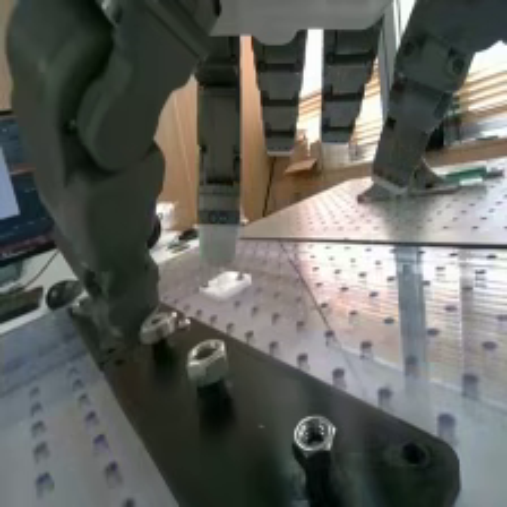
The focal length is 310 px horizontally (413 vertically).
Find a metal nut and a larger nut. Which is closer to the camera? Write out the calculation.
Metal nut: at (313, 433), depth ≈ 10.0 cm
Larger nut: at (207, 365), depth ≈ 14.2 cm
Compare the depths: 10.0 < 14.2
Closer to the camera: metal nut
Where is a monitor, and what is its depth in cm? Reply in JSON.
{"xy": [26, 225], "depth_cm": 89.4}
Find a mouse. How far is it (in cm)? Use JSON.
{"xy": [62, 293], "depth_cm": 68.7}
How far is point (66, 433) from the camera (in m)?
0.17
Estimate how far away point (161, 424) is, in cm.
14.5
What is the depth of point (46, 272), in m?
1.07
